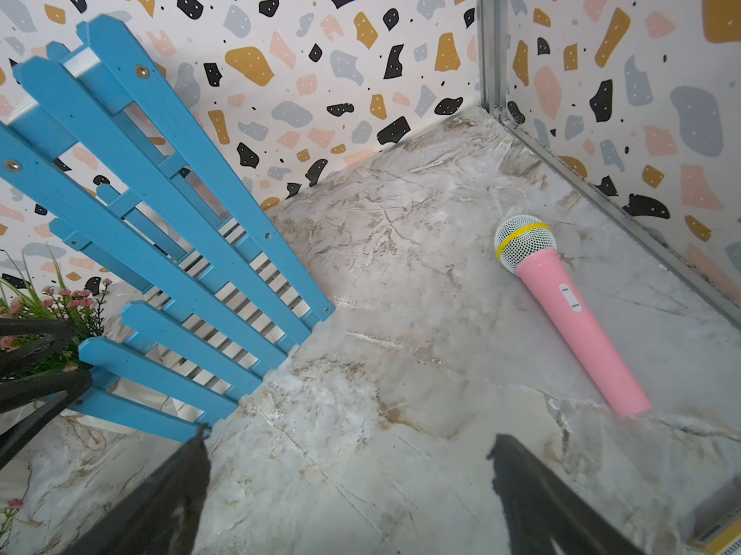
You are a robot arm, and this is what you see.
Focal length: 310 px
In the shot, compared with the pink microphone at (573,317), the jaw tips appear lower.
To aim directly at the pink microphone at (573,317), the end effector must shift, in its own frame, down.
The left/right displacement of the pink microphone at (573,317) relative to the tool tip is 17.8 cm to the right.
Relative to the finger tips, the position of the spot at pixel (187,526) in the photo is lower.
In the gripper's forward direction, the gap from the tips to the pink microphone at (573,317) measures 15.0 cm.
